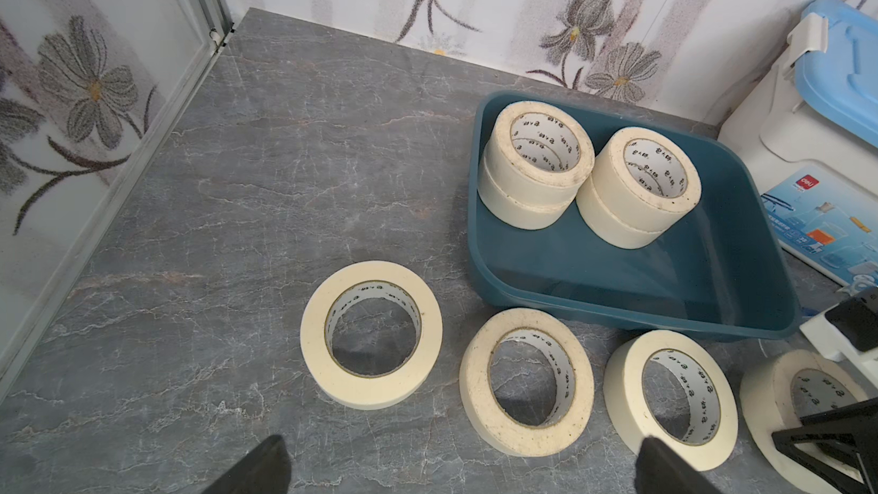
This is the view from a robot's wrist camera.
(1) which way to nudge the arm for the roll at 362,280, left or right
Solution: Left
(2) Forward distance along the gripper's pointing direction, fingertips to the roll at 362,280? Answer in millimetres.
Solution: 210 millimetres
